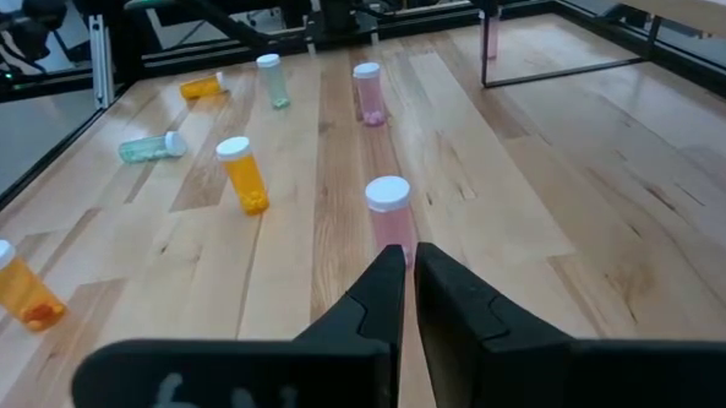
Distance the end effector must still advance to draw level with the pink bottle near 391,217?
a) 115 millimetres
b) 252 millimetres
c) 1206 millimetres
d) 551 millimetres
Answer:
a
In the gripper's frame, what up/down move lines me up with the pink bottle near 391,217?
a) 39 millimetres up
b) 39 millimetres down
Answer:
b
